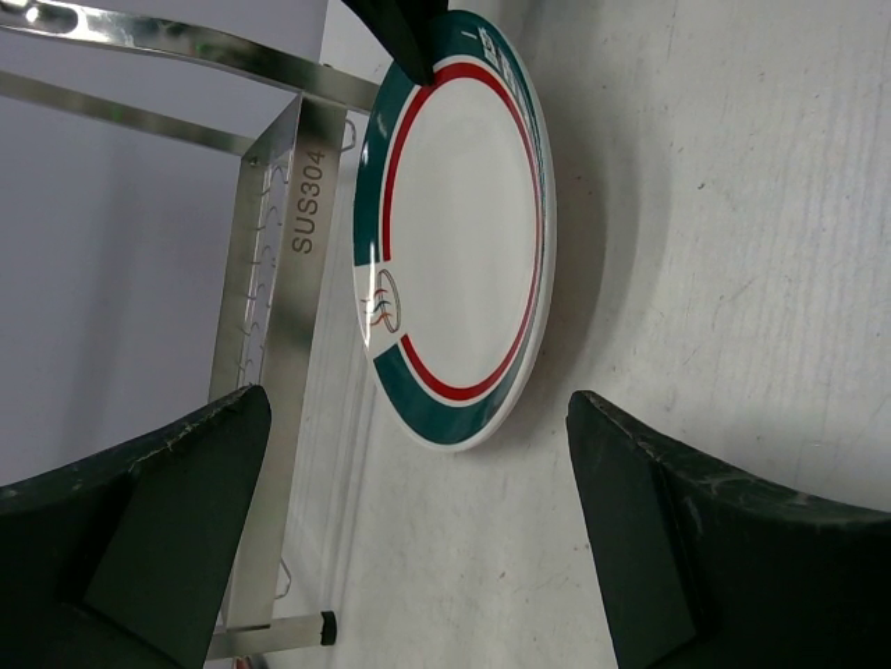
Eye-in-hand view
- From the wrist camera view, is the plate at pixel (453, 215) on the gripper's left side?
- No
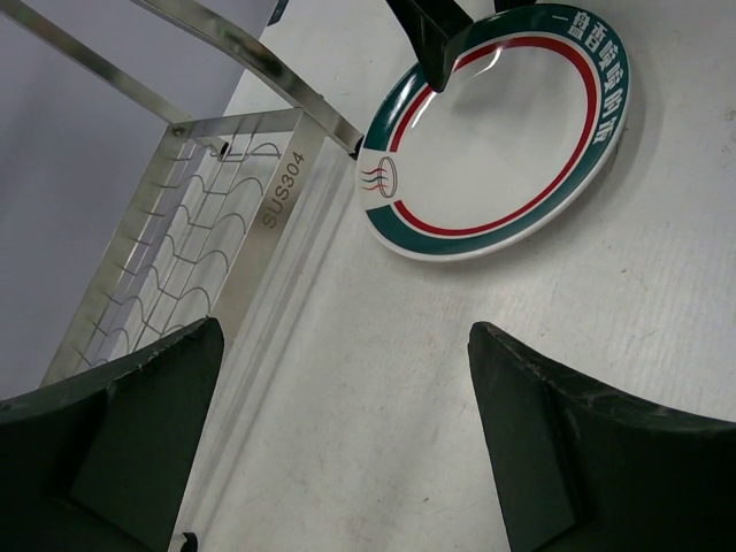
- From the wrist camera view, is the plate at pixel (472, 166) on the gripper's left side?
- No
